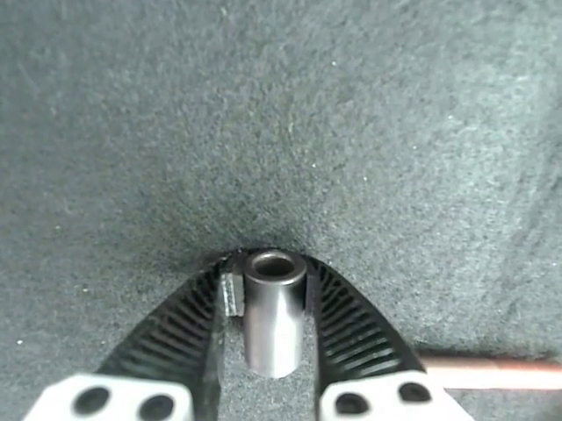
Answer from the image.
Input: From the camera, how far is the sleeve at <274, 325> in centimetres?
Output: 11.8 centimetres
Input: What is the Euclidean distance between the spot at pixel <470, 153> and the sleeve at <274, 325> in centimetres?
Output: 8.0 centimetres
Input: please estimate depth for the spot at pixel <54, 292>
(Unit: centimetres)
Output: 13.5 centimetres
Input: Along the viewing direction, how far away is the spot at pixel <171, 154> in centimetres?
Output: 12.0 centimetres
